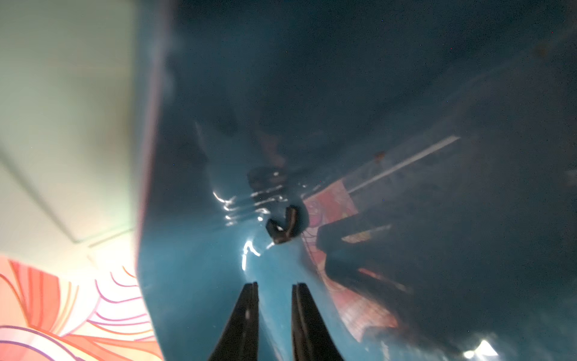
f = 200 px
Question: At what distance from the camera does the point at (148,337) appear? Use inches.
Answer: 18.0

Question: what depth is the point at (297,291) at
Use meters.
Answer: 0.084

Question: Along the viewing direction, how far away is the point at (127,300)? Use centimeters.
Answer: 46.1

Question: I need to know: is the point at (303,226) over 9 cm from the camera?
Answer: Yes.

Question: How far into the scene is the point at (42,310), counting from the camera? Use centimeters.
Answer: 39.4

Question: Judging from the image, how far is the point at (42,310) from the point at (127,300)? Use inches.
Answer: 5.4

